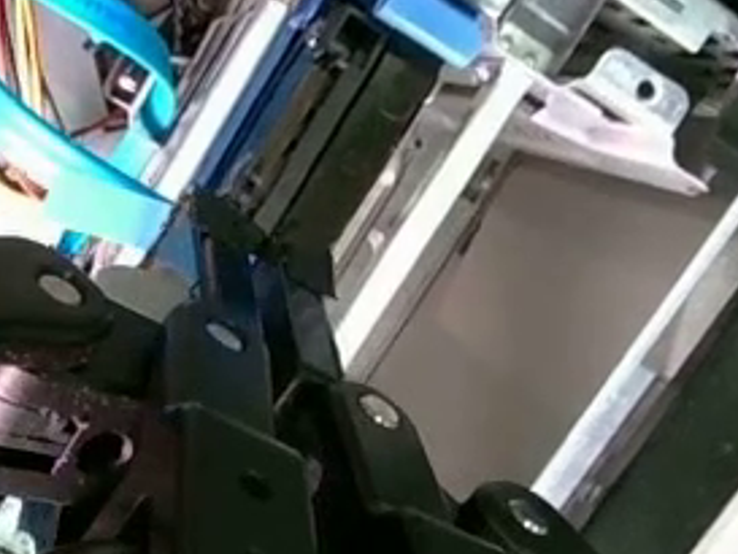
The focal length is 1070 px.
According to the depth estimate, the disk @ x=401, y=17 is 16.8 centimetres from the camera.
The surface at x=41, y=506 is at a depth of 11.0 centimetres.
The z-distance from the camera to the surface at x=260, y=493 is 9.3 centimetres.
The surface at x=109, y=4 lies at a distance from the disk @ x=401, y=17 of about 6.6 centimetres.
